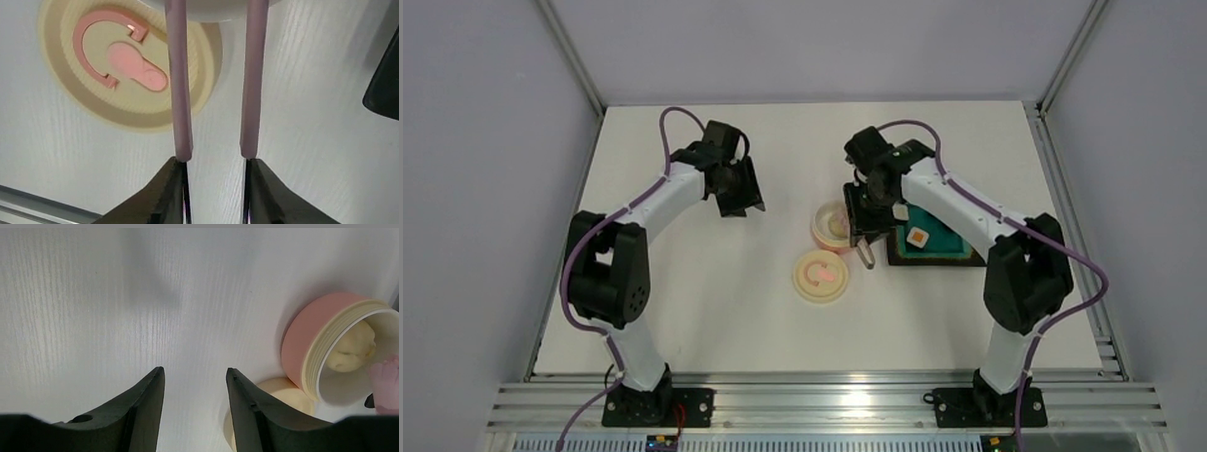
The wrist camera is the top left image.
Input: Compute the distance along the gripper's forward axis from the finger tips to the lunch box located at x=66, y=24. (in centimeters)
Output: around 11.0 cm
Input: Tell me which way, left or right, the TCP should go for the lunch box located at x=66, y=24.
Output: left
